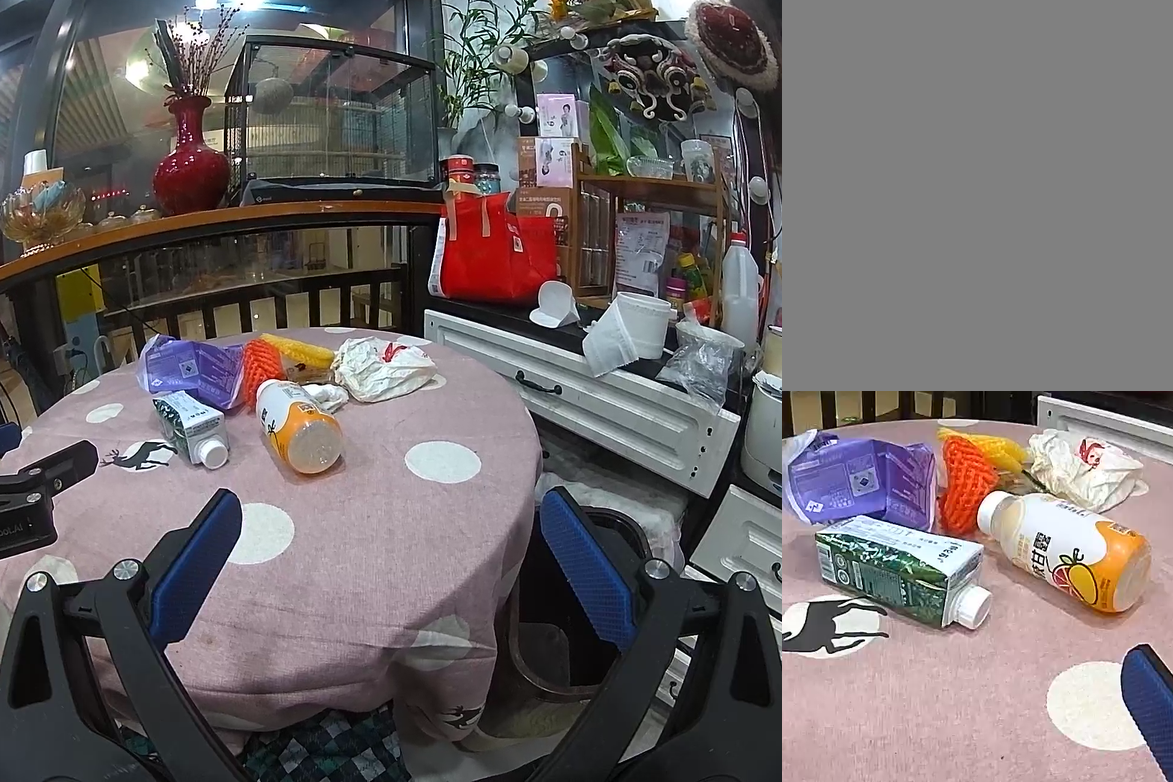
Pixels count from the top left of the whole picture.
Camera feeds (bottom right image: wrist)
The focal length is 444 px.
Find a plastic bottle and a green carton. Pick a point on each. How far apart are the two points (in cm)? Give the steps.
Plastic bottle: pixel (1070, 551), depth ≈ 28.1 cm
Green carton: pixel (897, 570), depth ≈ 27.6 cm
Difference in the image plane ≈ 11.2 cm
Depth difference = 28.1 − 27.6 = 0.5 cm
Total distance = √(difference in the image plane² + depth difference²) = √(11.2² + 0.5²) = 11.2 cm
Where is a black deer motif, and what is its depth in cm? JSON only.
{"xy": [818, 624], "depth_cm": 29.1}
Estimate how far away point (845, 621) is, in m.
0.29
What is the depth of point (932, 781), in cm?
18.6
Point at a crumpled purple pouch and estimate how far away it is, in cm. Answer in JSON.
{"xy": [850, 483], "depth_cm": 33.6}
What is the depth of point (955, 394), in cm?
151.4
